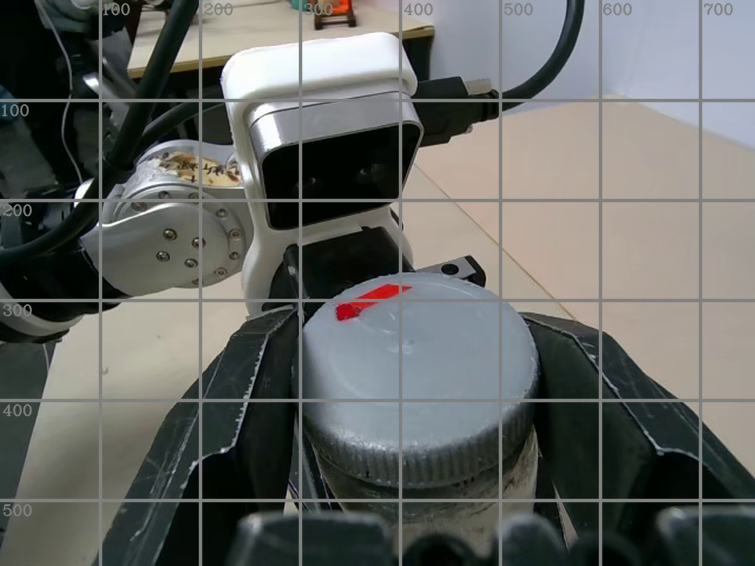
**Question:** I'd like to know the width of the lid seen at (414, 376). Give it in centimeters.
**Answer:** ~4.4 centimetres

